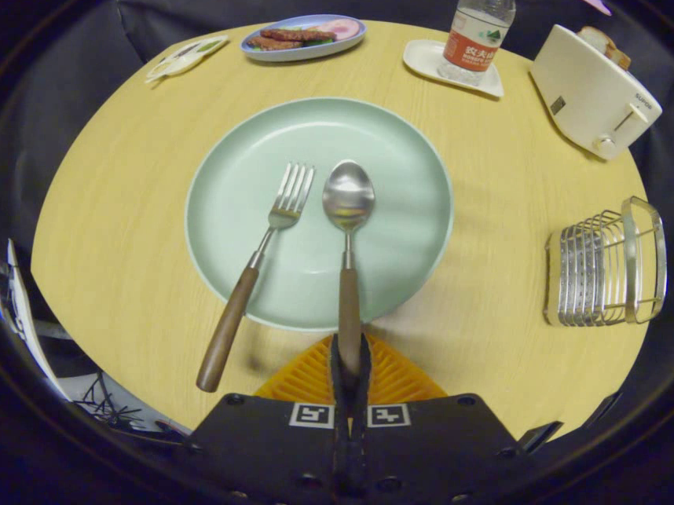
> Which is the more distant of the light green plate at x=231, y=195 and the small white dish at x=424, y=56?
The small white dish.
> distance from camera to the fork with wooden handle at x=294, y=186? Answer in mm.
Approx. 199 mm.
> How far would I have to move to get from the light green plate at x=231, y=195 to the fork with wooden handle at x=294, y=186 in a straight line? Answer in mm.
Approx. 57 mm.
